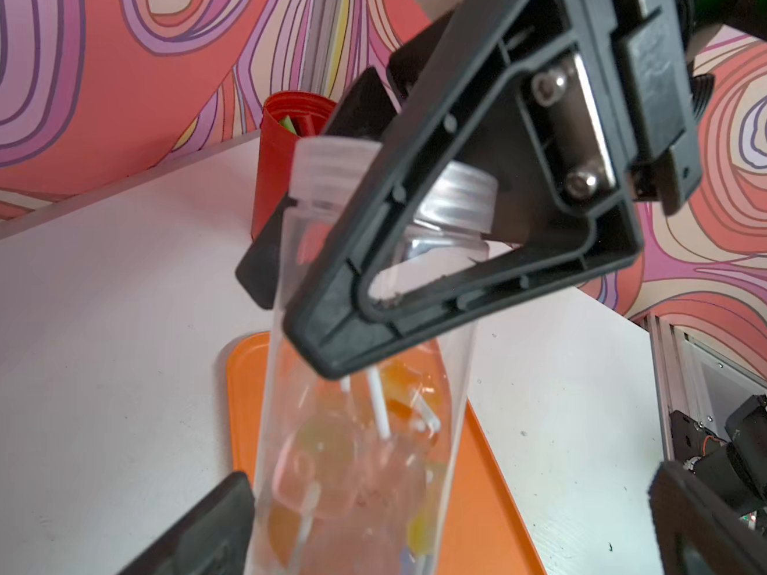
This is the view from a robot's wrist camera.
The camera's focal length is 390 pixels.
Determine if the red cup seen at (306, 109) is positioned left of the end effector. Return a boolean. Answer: true
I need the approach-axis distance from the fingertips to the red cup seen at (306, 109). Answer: approx. 40.6 cm
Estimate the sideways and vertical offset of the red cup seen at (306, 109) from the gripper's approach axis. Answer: left: 14.7 cm, then up: 4.5 cm
